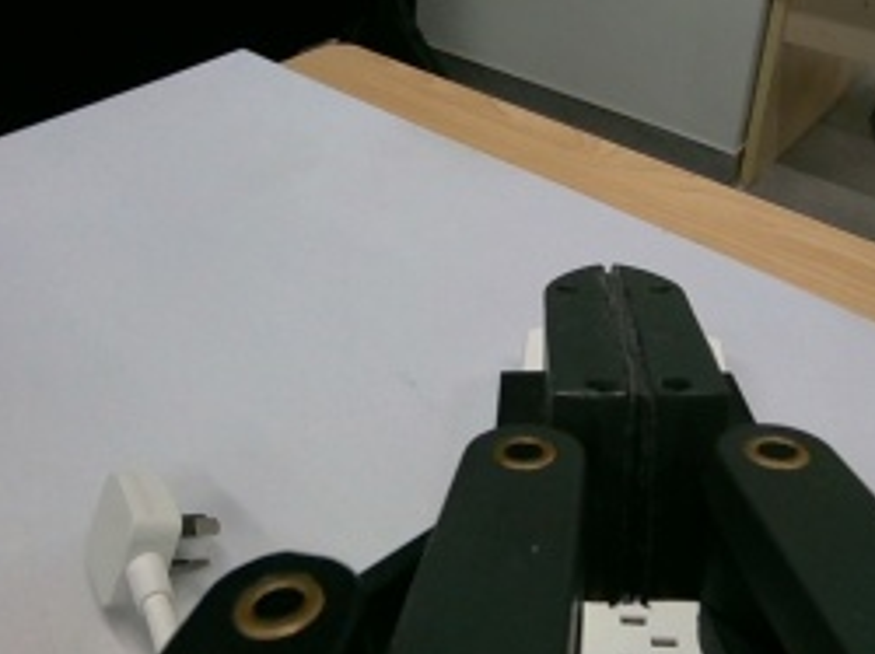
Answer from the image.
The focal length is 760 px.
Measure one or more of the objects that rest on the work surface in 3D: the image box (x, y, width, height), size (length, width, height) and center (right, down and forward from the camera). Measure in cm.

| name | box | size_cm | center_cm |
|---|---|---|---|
| white power plug | [88, 472, 129, 179] | [5.5, 3.3, 3.7] | [-9.2, 7.8, 26.8] |

